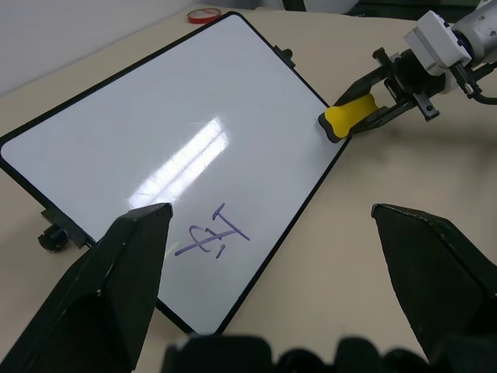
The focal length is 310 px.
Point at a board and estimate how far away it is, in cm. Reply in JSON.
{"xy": [206, 128], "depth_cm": 28.4}
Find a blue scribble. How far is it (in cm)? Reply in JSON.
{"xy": [216, 236], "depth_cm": 25.1}
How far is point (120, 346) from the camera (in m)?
0.066
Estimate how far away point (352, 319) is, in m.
0.233
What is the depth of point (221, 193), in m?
0.268
